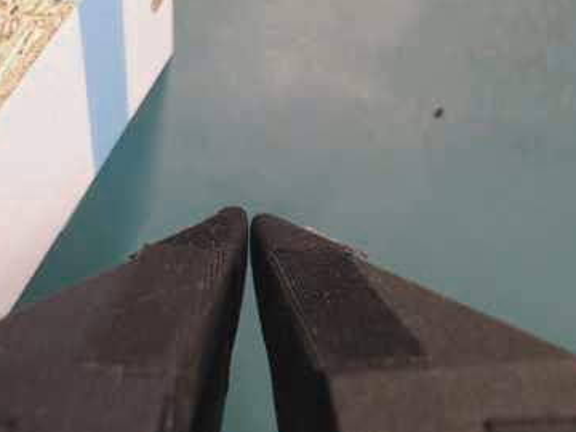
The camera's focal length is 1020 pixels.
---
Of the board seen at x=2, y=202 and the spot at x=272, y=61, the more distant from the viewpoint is the spot at x=272, y=61.
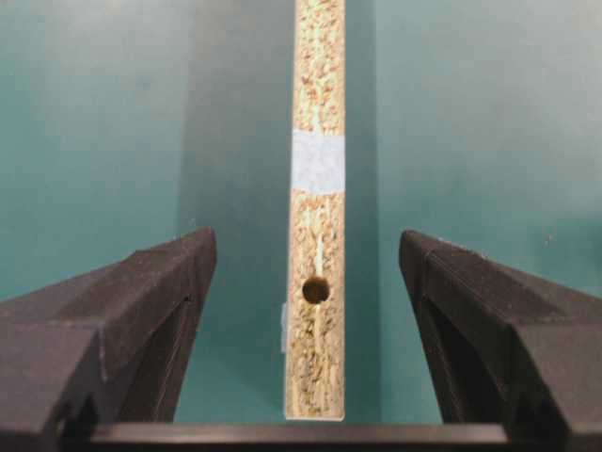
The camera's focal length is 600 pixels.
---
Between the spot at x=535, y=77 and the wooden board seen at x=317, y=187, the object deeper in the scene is the spot at x=535, y=77.
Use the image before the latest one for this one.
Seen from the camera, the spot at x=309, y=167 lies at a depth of 226 millimetres.
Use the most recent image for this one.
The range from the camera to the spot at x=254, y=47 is 244 millimetres.
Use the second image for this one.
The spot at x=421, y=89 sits 242 millimetres from the camera.
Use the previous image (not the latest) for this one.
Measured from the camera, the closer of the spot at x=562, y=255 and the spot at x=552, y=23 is the spot at x=562, y=255.
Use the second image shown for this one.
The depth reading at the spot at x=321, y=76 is 185 millimetres.
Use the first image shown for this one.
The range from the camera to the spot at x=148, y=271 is 112 millimetres.
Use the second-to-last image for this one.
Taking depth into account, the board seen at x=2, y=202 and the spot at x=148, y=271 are 72 millimetres apart.
